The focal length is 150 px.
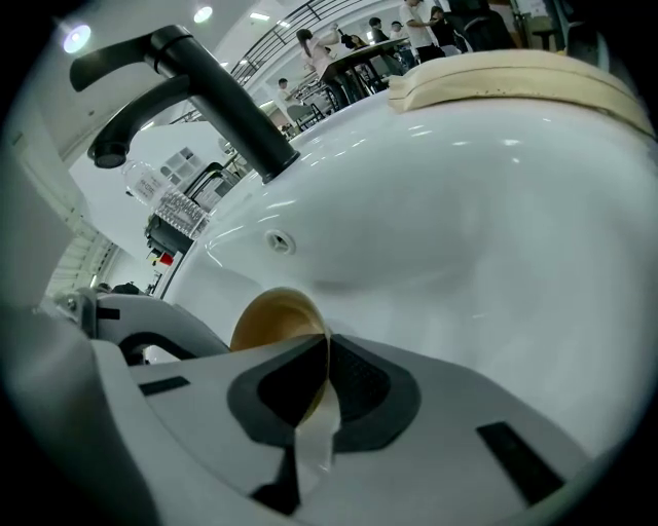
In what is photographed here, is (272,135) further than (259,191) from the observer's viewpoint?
No

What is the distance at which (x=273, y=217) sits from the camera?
124mm

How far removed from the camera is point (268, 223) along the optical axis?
0.129 meters

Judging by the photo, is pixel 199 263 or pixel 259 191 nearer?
pixel 259 191

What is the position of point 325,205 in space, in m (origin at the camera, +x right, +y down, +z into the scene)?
(-0.002, -0.036, 0.102)

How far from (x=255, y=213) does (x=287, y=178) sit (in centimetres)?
4.6

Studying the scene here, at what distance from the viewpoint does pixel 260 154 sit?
0.115 meters

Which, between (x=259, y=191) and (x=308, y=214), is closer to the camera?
(x=308, y=214)

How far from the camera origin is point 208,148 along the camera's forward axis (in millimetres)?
2811

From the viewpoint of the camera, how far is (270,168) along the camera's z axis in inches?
4.90

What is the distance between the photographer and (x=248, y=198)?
156 millimetres

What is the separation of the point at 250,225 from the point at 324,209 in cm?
8.4

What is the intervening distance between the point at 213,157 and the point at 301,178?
4.770m

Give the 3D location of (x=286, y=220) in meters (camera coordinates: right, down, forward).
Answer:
(-0.034, -0.030, 0.119)

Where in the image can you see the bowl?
(272, 313)

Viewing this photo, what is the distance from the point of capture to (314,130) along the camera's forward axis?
0.130 metres

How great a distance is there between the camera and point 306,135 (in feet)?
0.442
